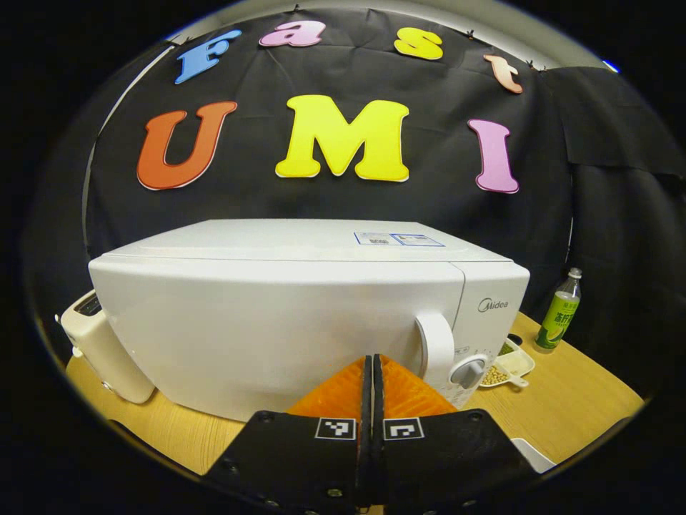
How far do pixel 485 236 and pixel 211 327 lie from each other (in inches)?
26.91

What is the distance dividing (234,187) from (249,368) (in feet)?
1.614

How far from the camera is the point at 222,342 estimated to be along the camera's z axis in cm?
13.5

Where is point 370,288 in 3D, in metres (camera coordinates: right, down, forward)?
(0.016, 0.020, 0.130)

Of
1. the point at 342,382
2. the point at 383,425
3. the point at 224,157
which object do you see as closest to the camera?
the point at 383,425

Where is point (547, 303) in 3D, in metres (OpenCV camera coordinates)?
(0.804, 0.210, 0.626)

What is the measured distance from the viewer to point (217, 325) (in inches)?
5.15

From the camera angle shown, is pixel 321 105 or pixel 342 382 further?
pixel 321 105

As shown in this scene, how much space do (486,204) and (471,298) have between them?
0.563m

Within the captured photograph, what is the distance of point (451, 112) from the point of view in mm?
491

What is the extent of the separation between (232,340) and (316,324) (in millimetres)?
63

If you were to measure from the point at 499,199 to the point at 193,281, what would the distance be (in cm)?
73.0

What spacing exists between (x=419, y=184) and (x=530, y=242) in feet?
1.493

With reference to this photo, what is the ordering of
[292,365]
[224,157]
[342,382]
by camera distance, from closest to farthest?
[342,382] < [292,365] < [224,157]

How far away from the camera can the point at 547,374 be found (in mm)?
232

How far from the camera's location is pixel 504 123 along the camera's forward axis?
0.471 meters

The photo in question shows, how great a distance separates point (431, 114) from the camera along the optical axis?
496mm

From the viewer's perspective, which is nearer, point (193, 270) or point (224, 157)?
point (193, 270)

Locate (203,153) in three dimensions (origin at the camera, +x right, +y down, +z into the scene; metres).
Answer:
(-0.372, -0.299, 0.452)

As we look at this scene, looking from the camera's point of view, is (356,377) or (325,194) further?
(325,194)

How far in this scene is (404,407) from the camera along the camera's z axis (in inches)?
3.07

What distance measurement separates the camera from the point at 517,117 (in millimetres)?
457

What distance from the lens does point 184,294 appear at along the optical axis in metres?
0.123
